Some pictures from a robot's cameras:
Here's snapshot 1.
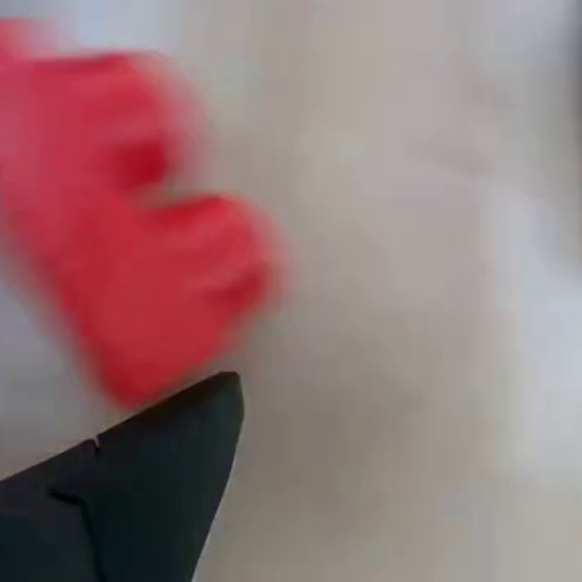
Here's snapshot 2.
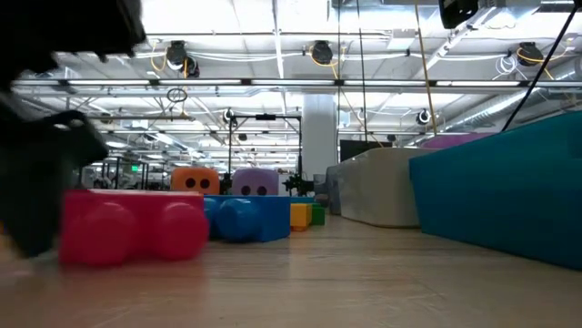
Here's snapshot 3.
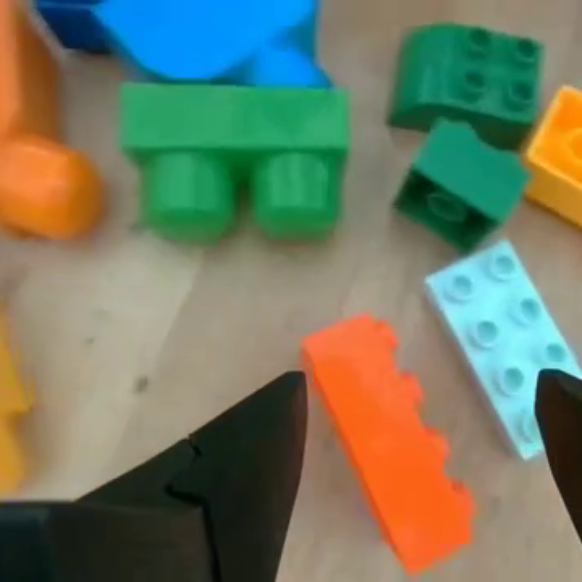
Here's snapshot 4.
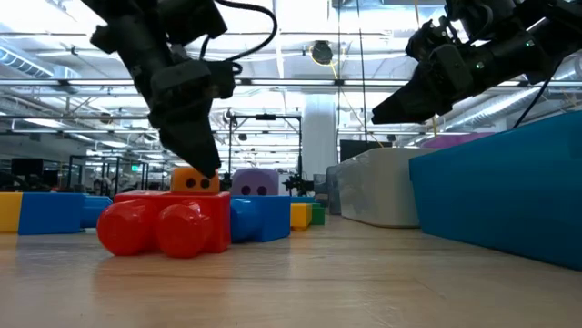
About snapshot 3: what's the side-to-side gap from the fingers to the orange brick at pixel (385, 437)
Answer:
0.6 cm left to line up with the orange brick at pixel (385, 437).
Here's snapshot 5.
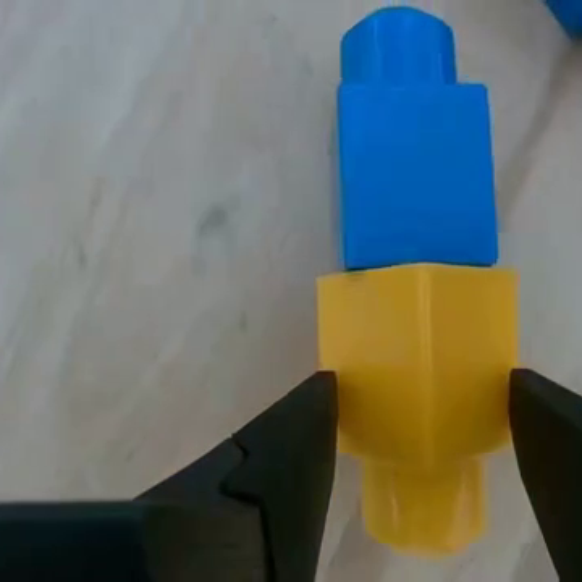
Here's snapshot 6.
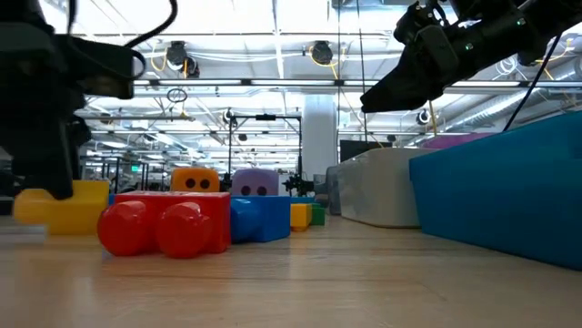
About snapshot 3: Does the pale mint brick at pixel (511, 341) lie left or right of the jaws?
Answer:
Right for the pale mint brick at pixel (511, 341).
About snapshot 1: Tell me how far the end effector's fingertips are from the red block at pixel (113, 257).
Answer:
My estimate: 6.4 cm.
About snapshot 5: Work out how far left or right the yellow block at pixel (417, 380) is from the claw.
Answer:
Around 0.1 cm left.
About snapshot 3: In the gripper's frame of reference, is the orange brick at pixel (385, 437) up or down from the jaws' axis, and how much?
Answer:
It's 2.5 cm down.
